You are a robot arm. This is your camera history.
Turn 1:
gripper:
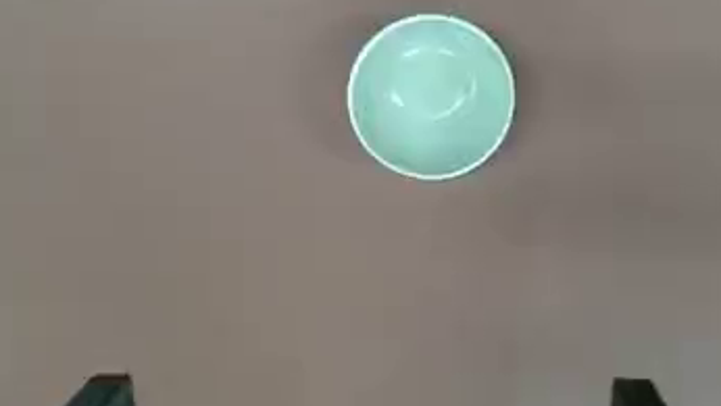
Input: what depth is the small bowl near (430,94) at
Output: 621mm
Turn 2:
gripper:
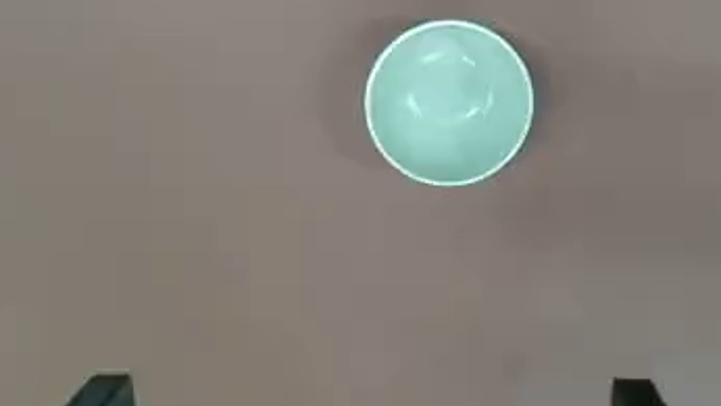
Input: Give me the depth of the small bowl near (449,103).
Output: 618mm
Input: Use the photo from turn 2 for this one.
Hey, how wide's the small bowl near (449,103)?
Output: 126mm
